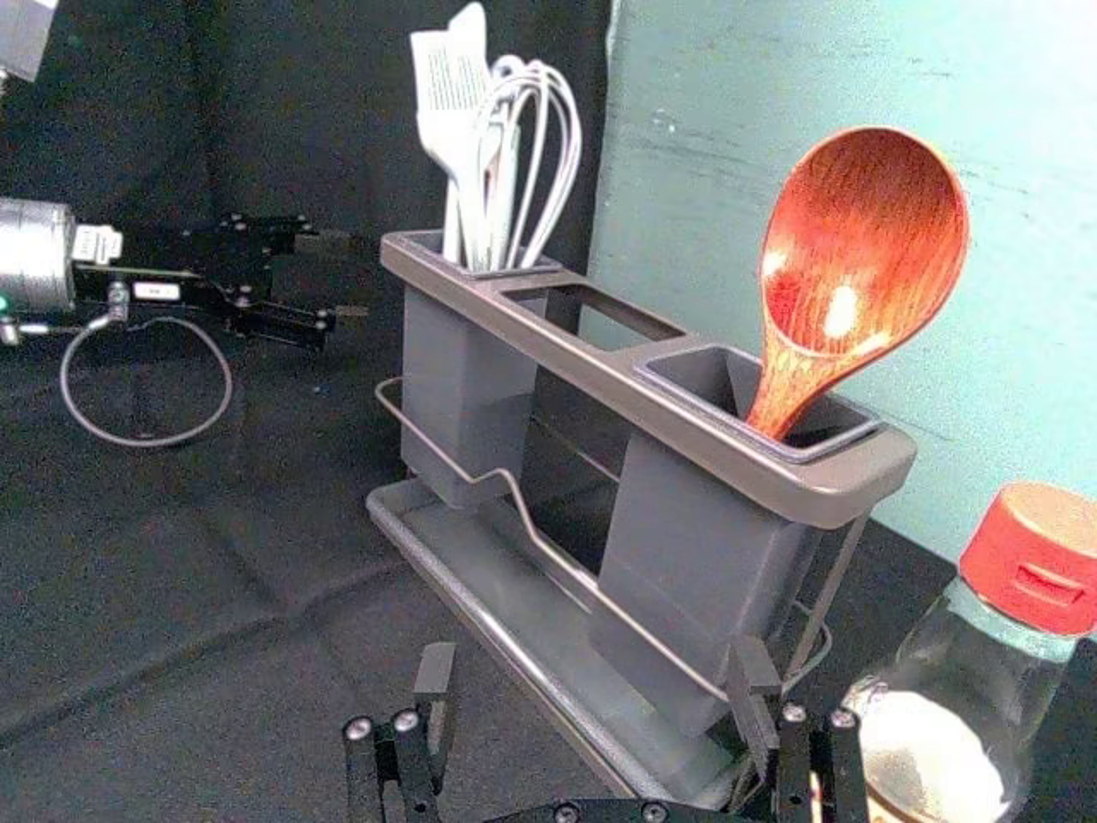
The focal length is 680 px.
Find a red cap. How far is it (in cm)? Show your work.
Position in the image: (1031, 558)
Edges: (1028, 484), (1028, 624)
Size in pixels = 624 − 484 = 140 px
Actual size ≈ 3.3 cm
Depth = focal length × actual size ÷ size in pixels = 680 × 3.3 ÷ 140 = 16.0 cm
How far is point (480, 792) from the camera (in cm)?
25.6
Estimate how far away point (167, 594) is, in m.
0.319
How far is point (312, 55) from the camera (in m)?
0.757
